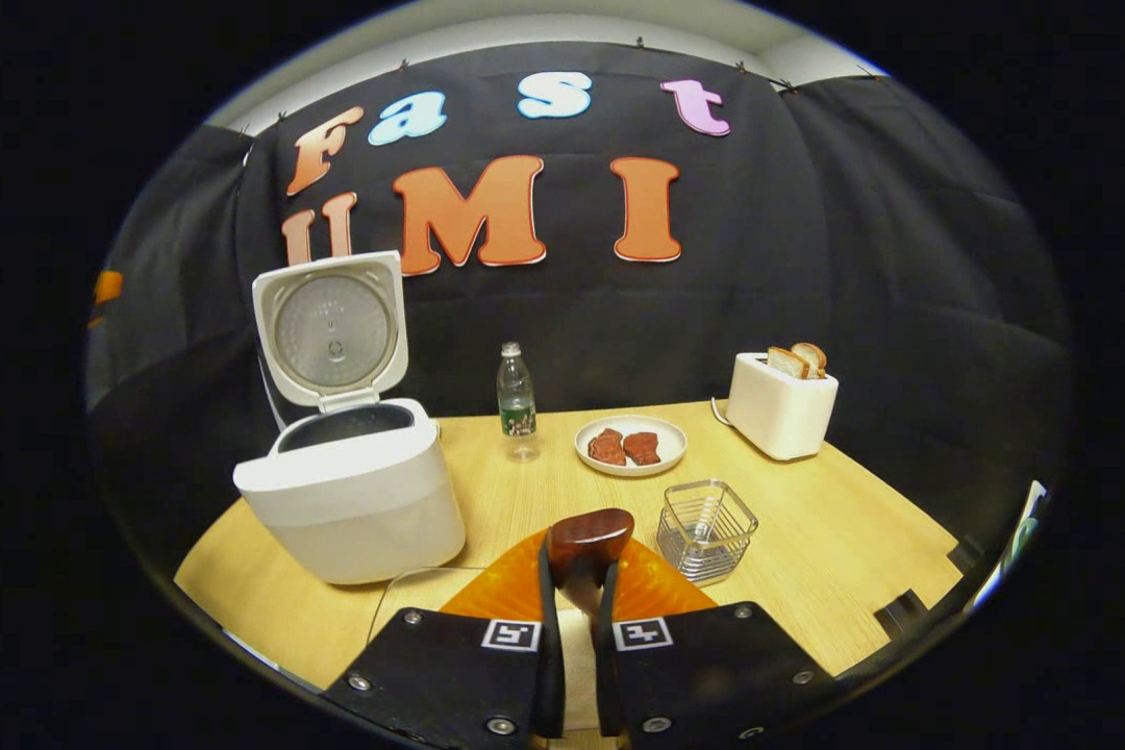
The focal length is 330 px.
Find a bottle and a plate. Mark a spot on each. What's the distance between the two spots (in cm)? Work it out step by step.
Bottle: at (516, 407), depth ≈ 53.7 cm
Plate: at (632, 423), depth ≈ 64.0 cm
Difference across the image ≈ 21.4 cm
Depth difference = 64.0 - 53.7 = 10.3 cm
Distance = √(difference across the image² + depth difference²) = √(21.4² + 10.3²) = 23.7 cm
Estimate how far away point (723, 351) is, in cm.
78.7
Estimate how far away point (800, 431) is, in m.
0.43
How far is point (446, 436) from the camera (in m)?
0.67
